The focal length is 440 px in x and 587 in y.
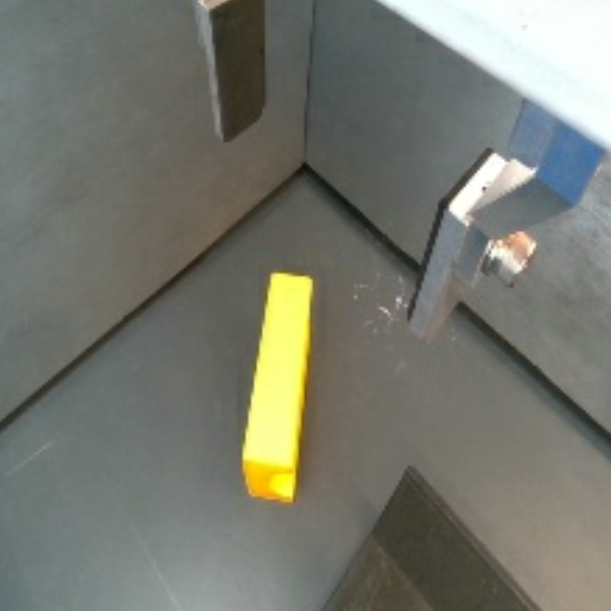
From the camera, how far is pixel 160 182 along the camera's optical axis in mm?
335

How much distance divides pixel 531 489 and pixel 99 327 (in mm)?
308

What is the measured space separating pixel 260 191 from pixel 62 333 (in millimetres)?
178

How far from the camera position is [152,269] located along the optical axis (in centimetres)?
33.5

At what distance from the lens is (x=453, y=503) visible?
279 mm

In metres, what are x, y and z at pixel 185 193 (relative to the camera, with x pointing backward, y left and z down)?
(-0.346, 0.096, -0.067)

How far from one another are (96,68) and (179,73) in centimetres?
6.2

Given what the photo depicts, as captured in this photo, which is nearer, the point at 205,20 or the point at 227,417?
the point at 205,20

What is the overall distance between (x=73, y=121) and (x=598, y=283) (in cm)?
37.1

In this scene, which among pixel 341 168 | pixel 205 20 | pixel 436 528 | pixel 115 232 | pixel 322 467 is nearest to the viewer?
pixel 205 20

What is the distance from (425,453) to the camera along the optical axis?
29.4 centimetres

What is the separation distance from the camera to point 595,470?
291 millimetres

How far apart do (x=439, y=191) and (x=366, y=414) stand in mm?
146

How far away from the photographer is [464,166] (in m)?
0.337

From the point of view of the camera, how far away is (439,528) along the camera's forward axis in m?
0.242

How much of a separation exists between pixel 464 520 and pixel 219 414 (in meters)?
0.167

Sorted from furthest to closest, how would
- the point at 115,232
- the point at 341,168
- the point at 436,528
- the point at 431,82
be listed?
the point at 341,168 → the point at 431,82 → the point at 115,232 → the point at 436,528

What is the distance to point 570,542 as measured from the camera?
270mm

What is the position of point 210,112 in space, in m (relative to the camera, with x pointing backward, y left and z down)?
(-0.353, 0.078, -0.119)

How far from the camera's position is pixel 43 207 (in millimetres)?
293

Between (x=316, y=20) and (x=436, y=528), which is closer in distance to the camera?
(x=436, y=528)

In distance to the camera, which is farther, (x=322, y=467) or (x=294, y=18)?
(x=294, y=18)

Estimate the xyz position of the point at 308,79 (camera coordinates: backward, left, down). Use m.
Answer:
(-0.404, -0.003, -0.159)
